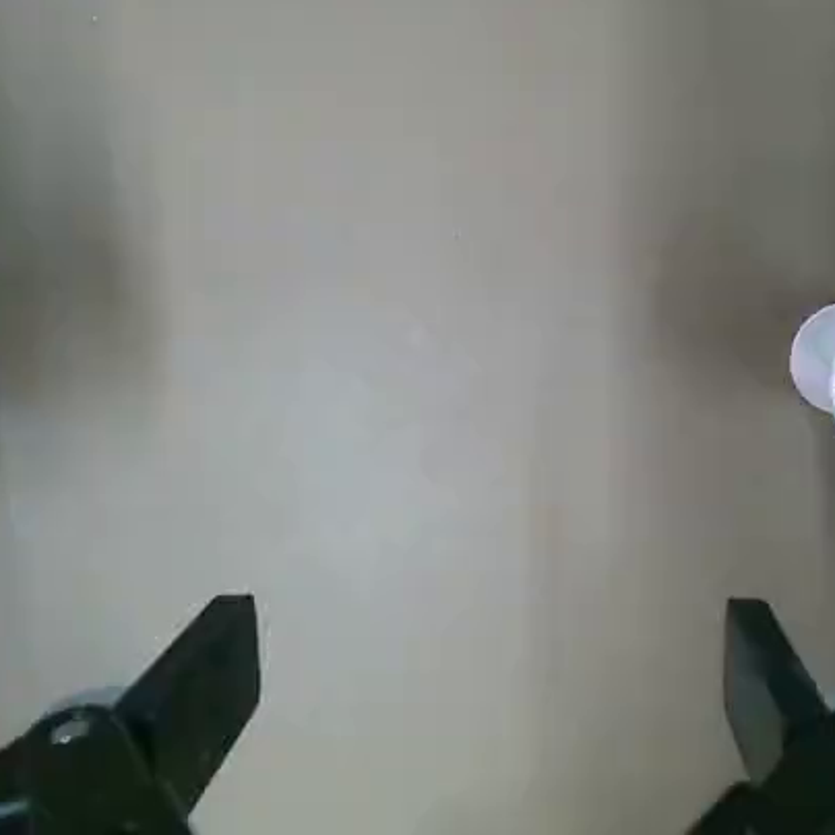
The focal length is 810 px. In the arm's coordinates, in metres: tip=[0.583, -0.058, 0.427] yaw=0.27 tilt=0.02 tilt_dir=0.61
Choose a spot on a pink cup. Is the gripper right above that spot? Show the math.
Pink cup: at (825, 352)
Where the gripper would land: (528, 349)
Offset right in the picture ≈ 0.190 m
Offset up in the picture ≈ 0.005 m
Picture right, in the arm's axes = (cos(yaw), sin(yaw)) = (cos(0.27), sin(0.27)) = (0.964, 0.267)
Picture up, in the arm's axes = (-sin(yaw), cos(yaw)) = (-0.267, 0.964)
Move = offset right × picture right + offset up × picture up = 0.190 × (0.964, 0.267) + 0.005 × (-0.267, 0.964) = (0.182, 0.056) m
New position = tip + move = (0.583, -0.058) + (0.182, 0.056) = (0.765, -0.002) m
Distance to move = √(0.182² + 0.056²) = 0.190 m
Lined up (within 0.02 m)? 0.190 ≥ 0.02, so no
